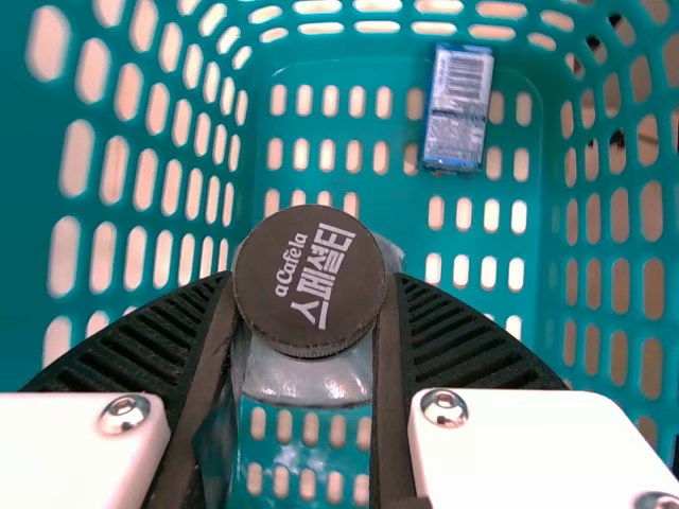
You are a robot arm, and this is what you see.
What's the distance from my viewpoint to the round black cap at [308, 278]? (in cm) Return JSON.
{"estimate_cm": 10.6}
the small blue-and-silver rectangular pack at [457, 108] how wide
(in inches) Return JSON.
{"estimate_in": 1.4}
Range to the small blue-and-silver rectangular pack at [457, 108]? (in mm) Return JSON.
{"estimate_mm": 249}
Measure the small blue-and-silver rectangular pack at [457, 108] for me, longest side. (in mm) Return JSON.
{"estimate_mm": 77}
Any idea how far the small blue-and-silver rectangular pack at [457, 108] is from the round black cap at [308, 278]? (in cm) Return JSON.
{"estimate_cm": 18.8}
